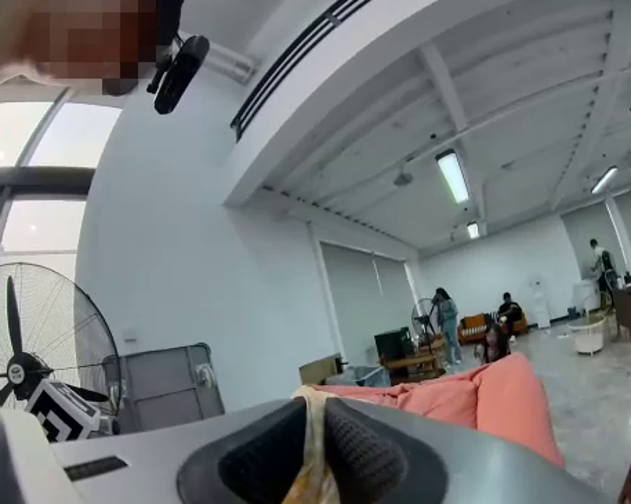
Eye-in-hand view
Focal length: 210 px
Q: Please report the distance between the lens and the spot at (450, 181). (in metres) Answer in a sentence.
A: The z-distance from the camera to the spot at (450, 181) is 2.38 m.
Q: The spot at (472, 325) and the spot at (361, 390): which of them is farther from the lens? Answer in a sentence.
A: For the spot at (472, 325) versus the spot at (361, 390), the deeper object is the spot at (472, 325).
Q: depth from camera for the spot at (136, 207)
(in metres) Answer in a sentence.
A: The photo places the spot at (136, 207) at a depth of 1.54 m.
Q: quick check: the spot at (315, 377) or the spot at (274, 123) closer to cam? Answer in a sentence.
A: In the depth comparison of the spot at (315, 377) and the spot at (274, 123), the closer one is the spot at (274, 123).
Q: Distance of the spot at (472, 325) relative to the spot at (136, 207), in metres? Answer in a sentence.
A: The estimated distance from the spot at (472, 325) to the spot at (136, 207) is 7.37 m.
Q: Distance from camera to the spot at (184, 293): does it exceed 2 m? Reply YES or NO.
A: NO
